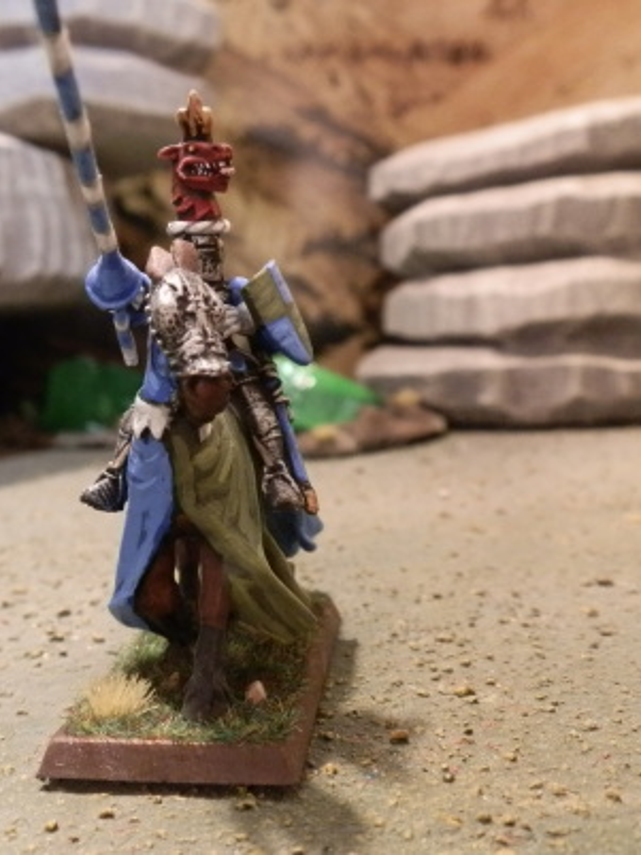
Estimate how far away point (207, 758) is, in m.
0.11
